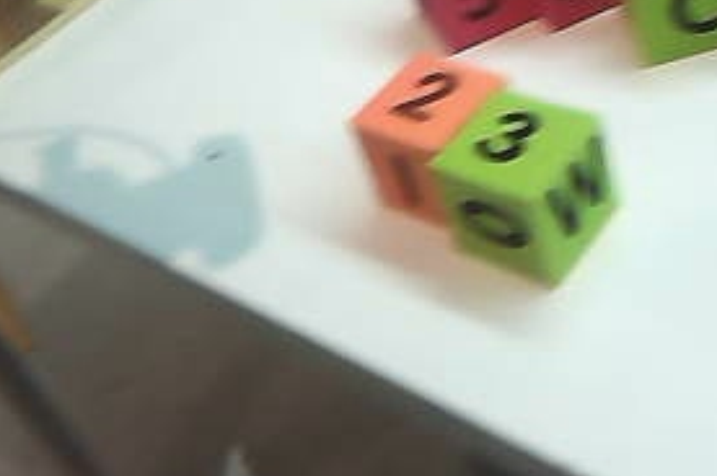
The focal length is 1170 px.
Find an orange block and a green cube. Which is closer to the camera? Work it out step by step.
Orange block: pixel (410, 120), depth ~ 48.8 cm
Green cube: pixel (526, 184), depth ~ 43.8 cm
Depths: 43.8 < 48.8
Closer to the camera: green cube
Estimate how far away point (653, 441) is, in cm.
39.6
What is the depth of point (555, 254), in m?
0.453
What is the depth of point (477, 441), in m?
0.427
